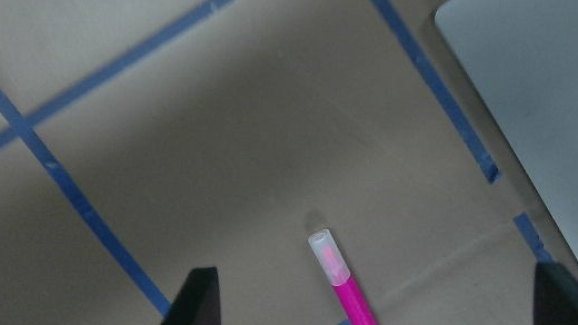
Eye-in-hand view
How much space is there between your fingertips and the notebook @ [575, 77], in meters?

0.223 m

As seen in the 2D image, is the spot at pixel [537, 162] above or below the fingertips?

above

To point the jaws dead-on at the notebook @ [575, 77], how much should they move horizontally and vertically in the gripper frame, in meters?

right: 0.139 m and up: 0.048 m

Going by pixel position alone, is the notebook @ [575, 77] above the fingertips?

yes

